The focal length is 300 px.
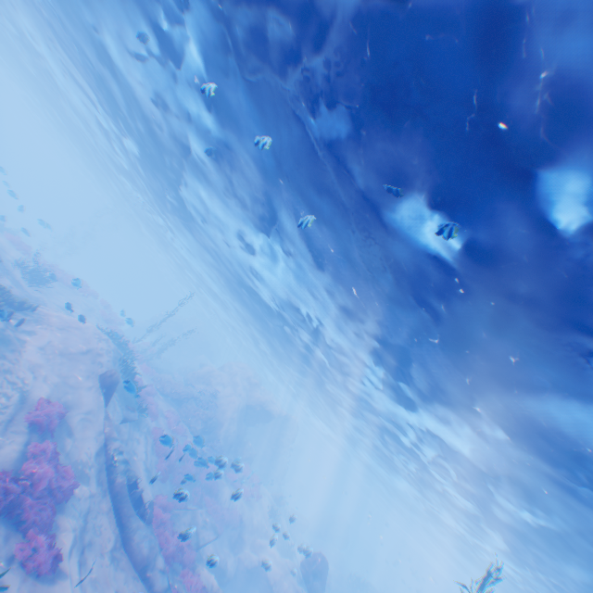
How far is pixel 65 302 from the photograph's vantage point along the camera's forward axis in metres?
23.7

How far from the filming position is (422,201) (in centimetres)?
751

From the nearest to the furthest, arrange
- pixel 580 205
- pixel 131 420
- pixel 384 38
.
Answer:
pixel 580 205 → pixel 384 38 → pixel 131 420

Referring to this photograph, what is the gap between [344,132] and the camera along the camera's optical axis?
787 cm

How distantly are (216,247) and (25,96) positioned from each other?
164 ft

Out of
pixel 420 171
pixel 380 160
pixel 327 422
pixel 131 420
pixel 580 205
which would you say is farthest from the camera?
pixel 327 422

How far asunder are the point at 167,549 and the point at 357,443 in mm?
27649

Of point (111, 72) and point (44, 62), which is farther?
point (44, 62)

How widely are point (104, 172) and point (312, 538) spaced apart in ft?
197

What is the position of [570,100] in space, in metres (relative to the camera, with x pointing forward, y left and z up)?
(4.52, -4.17, 2.99)

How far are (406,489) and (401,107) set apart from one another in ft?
124

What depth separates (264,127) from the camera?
10047 millimetres

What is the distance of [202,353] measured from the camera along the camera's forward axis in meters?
48.8

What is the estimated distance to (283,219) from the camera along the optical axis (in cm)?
1321

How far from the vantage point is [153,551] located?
11.1 meters

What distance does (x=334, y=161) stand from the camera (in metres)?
8.77

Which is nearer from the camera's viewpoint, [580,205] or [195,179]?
[580,205]

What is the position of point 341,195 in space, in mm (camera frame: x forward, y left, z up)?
(9500, -1440, 3251)

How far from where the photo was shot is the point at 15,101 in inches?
2408

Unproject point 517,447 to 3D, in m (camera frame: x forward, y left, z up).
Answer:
(11.66, -8.69, -5.92)

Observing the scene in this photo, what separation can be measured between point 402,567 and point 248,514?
150 feet

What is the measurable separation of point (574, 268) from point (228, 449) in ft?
94.3

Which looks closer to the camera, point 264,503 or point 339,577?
point 264,503
